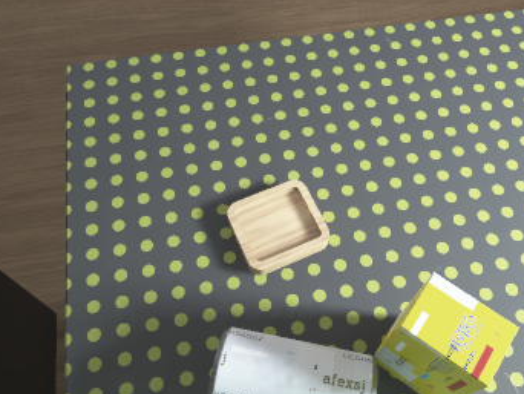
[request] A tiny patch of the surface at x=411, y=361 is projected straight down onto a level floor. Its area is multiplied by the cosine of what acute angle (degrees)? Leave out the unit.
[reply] 90
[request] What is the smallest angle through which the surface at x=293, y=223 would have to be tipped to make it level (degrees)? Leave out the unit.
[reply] 0
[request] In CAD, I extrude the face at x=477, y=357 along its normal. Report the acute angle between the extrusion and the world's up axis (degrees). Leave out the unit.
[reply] 0
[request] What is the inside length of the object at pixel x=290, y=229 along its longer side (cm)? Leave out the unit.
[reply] 7
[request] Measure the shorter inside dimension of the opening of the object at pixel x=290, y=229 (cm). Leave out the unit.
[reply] 6
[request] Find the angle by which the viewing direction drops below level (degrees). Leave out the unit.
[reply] 63
